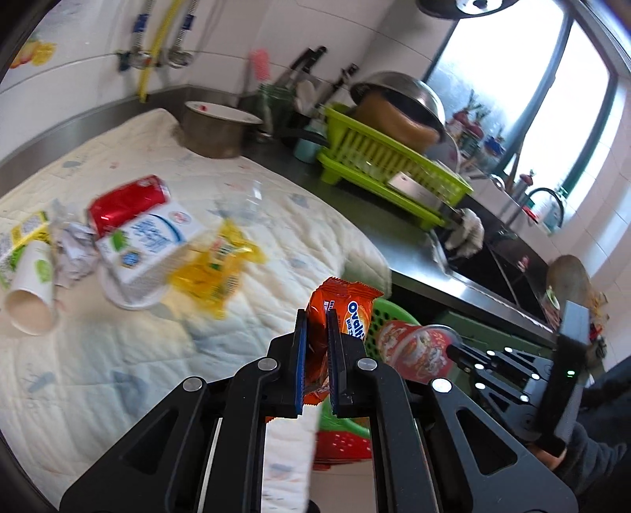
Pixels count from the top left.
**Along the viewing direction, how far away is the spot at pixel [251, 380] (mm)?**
68 mm, roughly.

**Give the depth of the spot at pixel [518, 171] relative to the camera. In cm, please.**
79.0 cm, roughly.

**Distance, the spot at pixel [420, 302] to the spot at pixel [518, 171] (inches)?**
I get 35.4 in.

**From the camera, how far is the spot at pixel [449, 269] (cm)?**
Somewhere near 53.7 cm.

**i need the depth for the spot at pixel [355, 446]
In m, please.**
0.441 m or so.

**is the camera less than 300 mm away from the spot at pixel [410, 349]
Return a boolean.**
true

